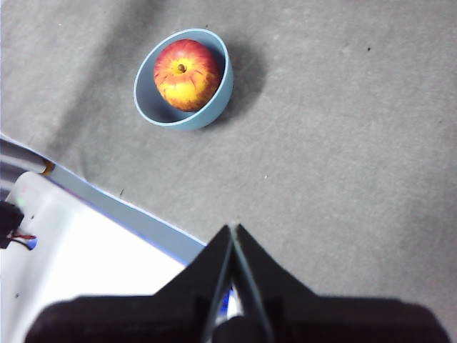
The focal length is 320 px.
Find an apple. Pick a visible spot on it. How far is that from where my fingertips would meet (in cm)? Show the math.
Where the fingertips would meet: pixel (233, 232), depth ≈ 13.4 cm
Apple: pixel (186, 69), depth ≈ 34.8 cm
Forward = object depth - fingertip depth = 34.8 - 13.4 = 21.4 cm
Right of the fingertips ≈ -5.1 cm
Down from the fingertips ≈ -13.5 cm
Straight-line distance = sqrt(forward^2 + right^2 + down^2) = sqrt(21.4^2 + (-5.1)^2 + (-13.5)^2) = 25.8 cm
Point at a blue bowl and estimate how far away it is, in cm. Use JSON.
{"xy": [151, 105], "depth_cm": 37.8}
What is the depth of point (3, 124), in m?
0.555
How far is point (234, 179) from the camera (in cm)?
35.5
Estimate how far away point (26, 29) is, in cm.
61.7
